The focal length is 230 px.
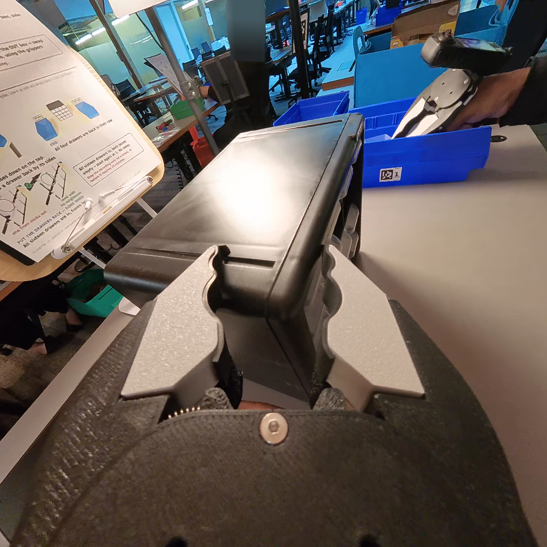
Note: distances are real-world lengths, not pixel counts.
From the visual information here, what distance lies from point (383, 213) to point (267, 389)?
0.384m

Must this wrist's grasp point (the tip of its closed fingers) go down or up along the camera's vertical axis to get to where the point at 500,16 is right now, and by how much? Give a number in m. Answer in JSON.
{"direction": "up", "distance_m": 0.749}

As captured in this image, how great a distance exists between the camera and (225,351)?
0.249 ft

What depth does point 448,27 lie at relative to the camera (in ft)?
2.474

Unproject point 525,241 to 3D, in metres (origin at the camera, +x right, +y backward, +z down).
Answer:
(0.370, -0.337, -0.047)

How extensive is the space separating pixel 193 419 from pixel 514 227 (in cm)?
50.9

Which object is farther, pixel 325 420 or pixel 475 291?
pixel 475 291

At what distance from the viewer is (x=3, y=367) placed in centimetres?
167.5

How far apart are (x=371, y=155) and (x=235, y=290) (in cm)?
46.4

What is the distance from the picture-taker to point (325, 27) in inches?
157.60

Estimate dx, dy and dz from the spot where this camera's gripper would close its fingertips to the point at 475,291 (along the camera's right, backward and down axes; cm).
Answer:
(27.2, -15.6, 4.1)

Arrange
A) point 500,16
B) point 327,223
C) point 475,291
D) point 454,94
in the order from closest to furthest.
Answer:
point 327,223 → point 475,291 → point 454,94 → point 500,16

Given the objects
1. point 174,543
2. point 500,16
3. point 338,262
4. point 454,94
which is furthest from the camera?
point 500,16

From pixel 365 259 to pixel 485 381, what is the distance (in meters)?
0.214

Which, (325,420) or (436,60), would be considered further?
(436,60)

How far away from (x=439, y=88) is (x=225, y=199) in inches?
18.01

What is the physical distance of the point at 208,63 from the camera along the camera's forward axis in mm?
1561

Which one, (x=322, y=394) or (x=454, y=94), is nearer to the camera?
(x=322, y=394)

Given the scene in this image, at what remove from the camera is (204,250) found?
159mm

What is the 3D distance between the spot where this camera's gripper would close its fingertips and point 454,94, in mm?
454

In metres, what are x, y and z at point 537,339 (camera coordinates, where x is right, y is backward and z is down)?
(0.295, -0.257, 0.074)

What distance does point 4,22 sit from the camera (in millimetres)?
316

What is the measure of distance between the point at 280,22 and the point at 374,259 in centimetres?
545.5

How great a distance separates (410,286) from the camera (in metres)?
0.337

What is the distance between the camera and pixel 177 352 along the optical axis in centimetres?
7.2

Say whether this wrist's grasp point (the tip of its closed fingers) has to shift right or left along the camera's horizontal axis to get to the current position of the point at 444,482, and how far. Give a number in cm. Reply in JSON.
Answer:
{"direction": "right", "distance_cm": 3.2}

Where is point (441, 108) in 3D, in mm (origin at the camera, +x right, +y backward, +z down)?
(285, -390, -280)
